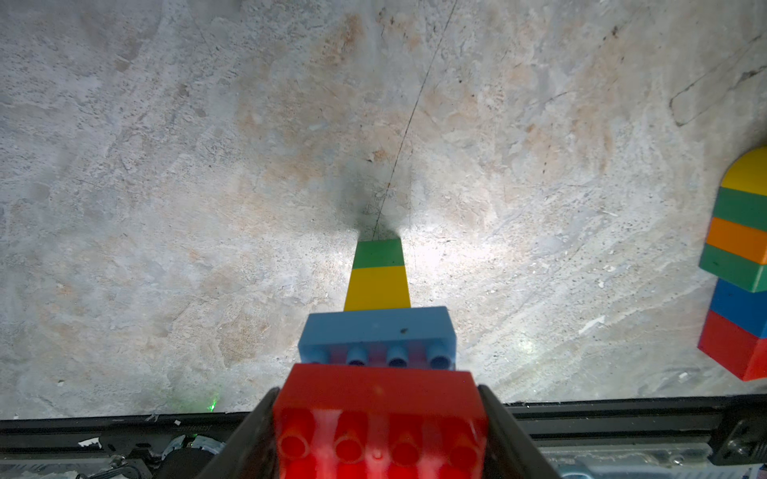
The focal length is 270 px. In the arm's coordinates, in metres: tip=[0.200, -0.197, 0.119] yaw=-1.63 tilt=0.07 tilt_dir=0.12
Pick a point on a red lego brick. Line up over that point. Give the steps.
Red lego brick: pixel (376, 423)
Going straight down, the gripper lands at: (379, 397)
Gap right in the picture ≈ 0.000 m
Gap up in the picture ≈ 0.010 m (measured in the arm's xy plane; from this camera angle, the point appears below the landing spot)
Picture right, in the arm's axes = (cos(yaw), sin(yaw)) = (cos(-1.63), sin(-1.63)) = (-0.059, -0.998)
Picture up, in the arm's axes = (-sin(yaw), cos(yaw)) = (0.998, -0.059)
Move = gap right · picture right + gap up · picture up = 0.000 · (-0.059, -0.998) + 0.010 · (0.998, -0.059) = (0.010, -0.001) m
Goal = tip + move = (0.200, -0.197) + (0.010, -0.001) = (0.210, -0.198) m
Distance to move = √(0.010² + (-0.001)²) = 0.010 m
Lined up before the move (within 0.02 m)? 0.010 < 0.02, so yes
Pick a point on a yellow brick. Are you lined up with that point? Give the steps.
Yellow brick: pixel (376, 285)
Going straight down, the gripper lands at: (379, 397)
Gap right in the picture ≈ -0.001 m
Gap up in the picture ≈ 0.008 m
Picture right, in the arm's axes = (cos(yaw), sin(yaw)) = (cos(-1.63), sin(-1.63)) = (-0.059, -0.998)
Picture up, in the arm's axes = (-sin(yaw), cos(yaw)) = (0.998, -0.059)
Move = gap right · picture right + gap up · picture up = -0.001 · (-0.059, -0.998) + 0.008 · (0.998, -0.059) = (0.008, 0.001) m
Goal = tip + move = (0.200, -0.197) + (0.008, 0.001) = (0.208, -0.196) m
Distance to move = √(0.008² + 0.001²) = 0.008 m
Lined up (within 0.02 m)? 0.008 < 0.02, so yes
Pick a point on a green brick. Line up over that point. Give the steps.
Green brick: pixel (376, 253)
Going straight down, the gripper lands at: (379, 397)
Gap right in the picture ≈ -0.003 m
Gap up in the picture ≈ 0.010 m
Picture right, in the arm's axes = (cos(yaw), sin(yaw)) = (cos(-1.63), sin(-1.63)) = (-0.059, -0.998)
Picture up, in the arm's axes = (-sin(yaw), cos(yaw)) = (0.998, -0.059)
Move = gap right · picture right + gap up · picture up = -0.003 · (-0.059, -0.998) + 0.010 · (0.998, -0.059) = (0.010, 0.002) m
Goal = tip + move = (0.200, -0.197) + (0.010, 0.002) = (0.210, -0.195) m
Distance to move = √(0.010² + 0.002²) = 0.010 m
Lined up before the move (within 0.02 m)? 0.010 < 0.02, so yes
